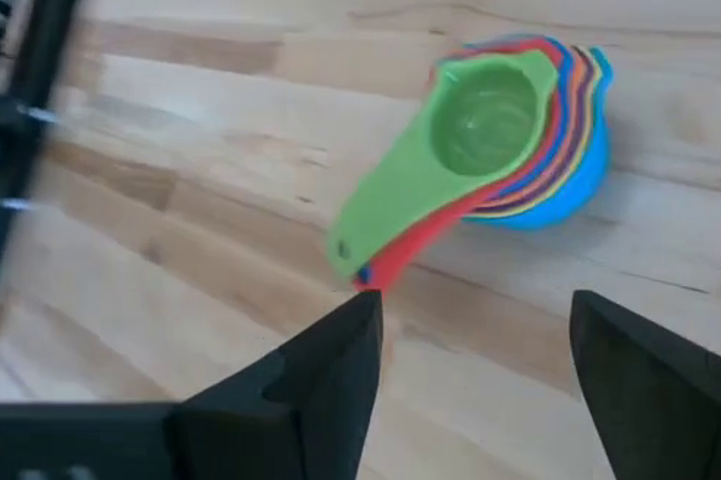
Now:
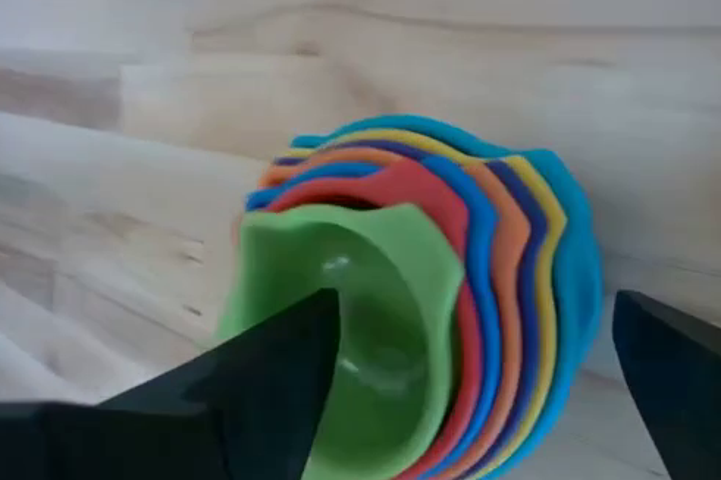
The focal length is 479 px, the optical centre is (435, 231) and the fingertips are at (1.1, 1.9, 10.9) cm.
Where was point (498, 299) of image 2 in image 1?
[577, 96]
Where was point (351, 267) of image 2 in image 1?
[492, 94]
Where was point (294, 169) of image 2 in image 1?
[470, 49]
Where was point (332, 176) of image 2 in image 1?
[502, 44]
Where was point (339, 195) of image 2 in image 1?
[502, 51]
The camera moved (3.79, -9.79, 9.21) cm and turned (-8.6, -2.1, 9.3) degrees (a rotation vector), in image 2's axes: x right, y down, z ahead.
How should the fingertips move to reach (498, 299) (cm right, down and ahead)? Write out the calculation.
In image 1: (577, 96)
Lens distortion: small
With the camera's turn undone = (577, 96) rotated by (8.6, 2.1, -9.3) degrees = (574, -12)
Disparity in y = -12 - 299 = -311 px
Pixels from centre = -12 - 231 = -243 px
Depth = (focal length * move down - pixels from centre * move ahead) / disparity = (479 * (-9.79) - (-243) * 9.21) / (-311) = (-4689.41 - (-2238.03)) / (-311) = -2451.38 / (-311) = 7.9 cm
Right of the camera = (x - centre x) * depth / focal length = (498 - 435) * 7.9 / 479 = 1.0 cm
Down from the camera = (y - centre y) * depth / focal length = (299 - 231) * 7.9 / 479 = 1.1 cm
From the fingertips = (right, down, depth) - fingertips = (1.0, 1.1, 7.9) - (1.1, 1.9, 10.9) = (-0.1, -0.8, -3.0) cm
Between the fingers? maybe
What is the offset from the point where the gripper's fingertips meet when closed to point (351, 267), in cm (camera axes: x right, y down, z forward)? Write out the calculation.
In image 1: (492, 94)
Lens distortion: small
With the camera's turn undone = (492, 94) rotated by (8.6, 2.1, -9.3) degrees = (483, 2)
Disparity in y = 2 - 267 = -265 px
Pixels from centre = 2 - 231 = -229 px
Depth = (focal length * move down - pixels from centre * move ahead) / disparity = (479 * (-9.79) - (-229) * 9.21) / (-265) = (-4689.41 - (-2109.09)) / (-265) = -2580.32 / (-265) = 9.7 cm
Right of the camera = (x - centre x) * depth / focal length = (351 - 435) * 9.7 / 479 = -1.7 cm
Down from the camera = (y - centre y) * depth / focal length = (267 - 231) * 9.7 / 479 = 0.7 cm
From the fingertips = (right, down, depth) - fingertips = (-1.7, 0.7, 9.7) - (1.1, 1.9, 10.9) = (-2.8, -1.2, -1.2) cm
Between the fingers? maybe
